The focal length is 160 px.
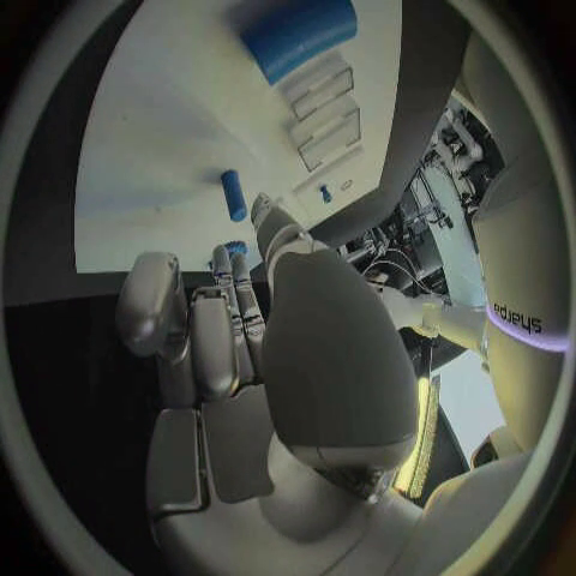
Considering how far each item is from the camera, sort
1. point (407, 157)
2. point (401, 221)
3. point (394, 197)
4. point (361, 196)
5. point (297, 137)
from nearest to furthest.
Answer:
point (297, 137)
point (407, 157)
point (361, 196)
point (394, 197)
point (401, 221)

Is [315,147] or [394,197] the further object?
[394,197]

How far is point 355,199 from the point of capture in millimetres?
316

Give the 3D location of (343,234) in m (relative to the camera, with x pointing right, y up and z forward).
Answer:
(0.216, 0.152, 0.545)

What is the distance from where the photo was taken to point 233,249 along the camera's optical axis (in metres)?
0.266

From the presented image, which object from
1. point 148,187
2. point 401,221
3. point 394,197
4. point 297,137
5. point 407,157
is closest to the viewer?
point 148,187

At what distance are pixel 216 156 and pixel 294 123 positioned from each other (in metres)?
0.074

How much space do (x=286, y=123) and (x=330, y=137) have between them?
4.5 cm

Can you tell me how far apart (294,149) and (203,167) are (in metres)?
0.094

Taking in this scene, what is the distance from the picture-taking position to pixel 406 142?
180 millimetres

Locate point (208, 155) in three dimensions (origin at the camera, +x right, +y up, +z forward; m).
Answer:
(-0.062, 0.087, 0.108)

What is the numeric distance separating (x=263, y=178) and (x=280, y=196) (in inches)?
1.85

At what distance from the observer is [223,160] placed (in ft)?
0.396

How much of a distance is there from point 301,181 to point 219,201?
4.37 inches

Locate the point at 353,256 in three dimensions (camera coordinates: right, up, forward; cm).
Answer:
(76.3, 27.6, 165.8)

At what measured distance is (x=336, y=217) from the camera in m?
0.370

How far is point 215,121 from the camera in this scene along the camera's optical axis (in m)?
0.089

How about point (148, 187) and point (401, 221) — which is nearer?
point (148, 187)

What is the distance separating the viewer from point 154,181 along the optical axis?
0.316ft

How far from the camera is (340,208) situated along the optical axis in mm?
323

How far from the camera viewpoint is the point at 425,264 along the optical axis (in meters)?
1.126

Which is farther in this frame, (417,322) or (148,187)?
(417,322)

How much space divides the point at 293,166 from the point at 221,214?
9.9 cm
